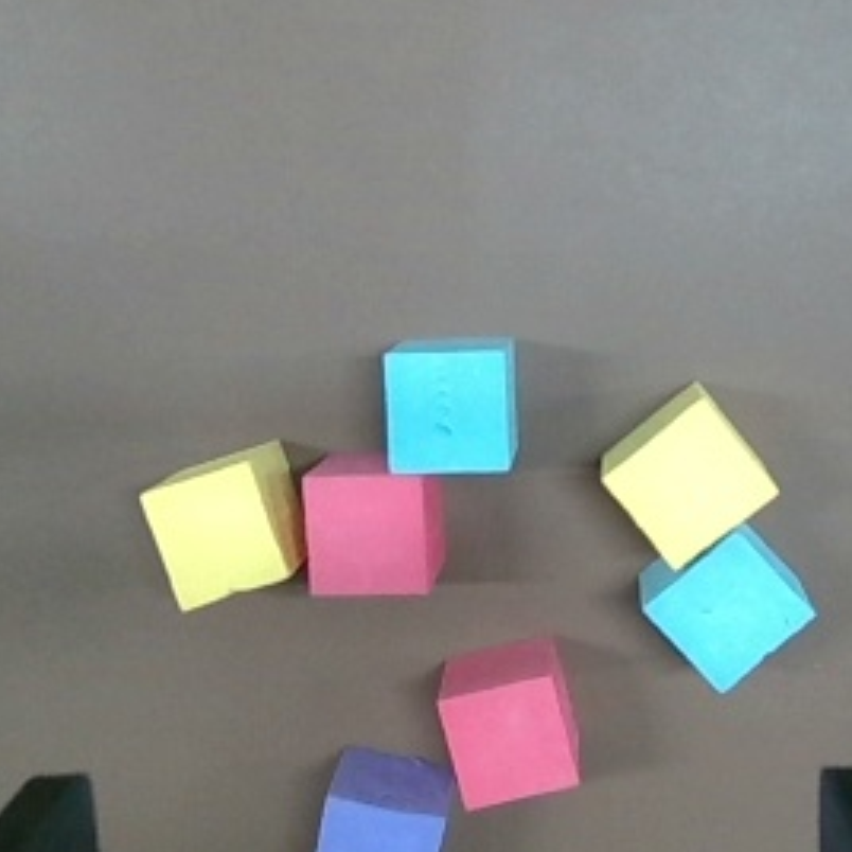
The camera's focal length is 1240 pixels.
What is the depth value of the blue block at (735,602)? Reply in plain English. The distance from the camera to the blue block at (735,602) is 23.2 inches.
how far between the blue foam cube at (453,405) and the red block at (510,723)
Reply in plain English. The straight-line distance between the blue foam cube at (453,405) and the red block at (510,723) is 6.3 inches.
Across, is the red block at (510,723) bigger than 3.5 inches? no
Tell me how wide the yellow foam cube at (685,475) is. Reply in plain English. The real-world width of the yellow foam cube at (685,475) is close to 2.5 inches.
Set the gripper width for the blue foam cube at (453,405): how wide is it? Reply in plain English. The estimated width of the blue foam cube at (453,405) is 2.5 inches.
